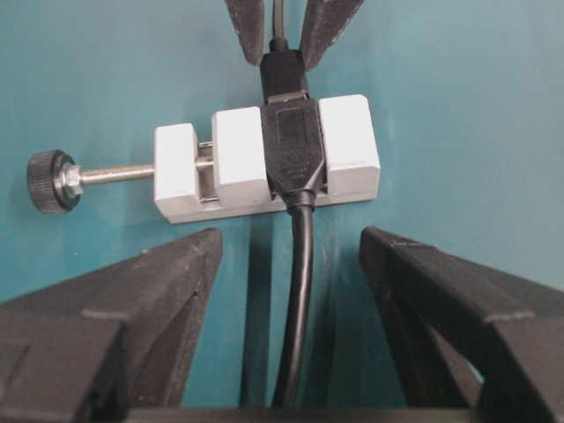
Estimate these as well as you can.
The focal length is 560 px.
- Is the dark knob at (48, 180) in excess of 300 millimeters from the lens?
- no
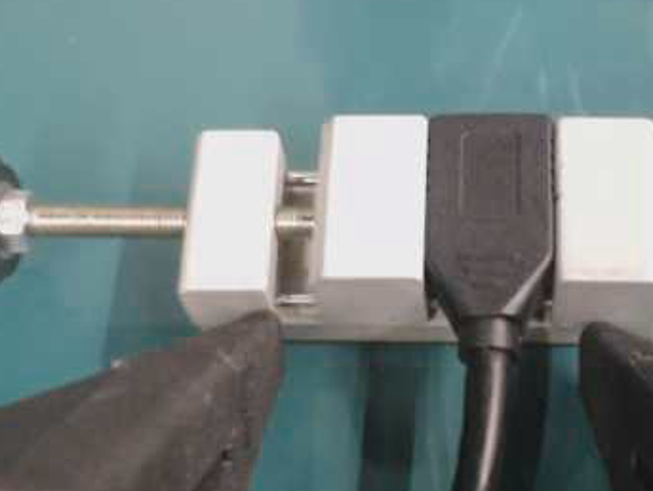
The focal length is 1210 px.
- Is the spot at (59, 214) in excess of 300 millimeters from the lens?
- no
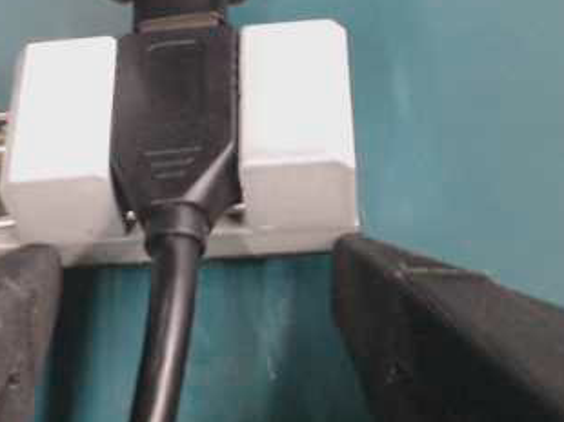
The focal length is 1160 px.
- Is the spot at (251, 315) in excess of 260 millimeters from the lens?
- no
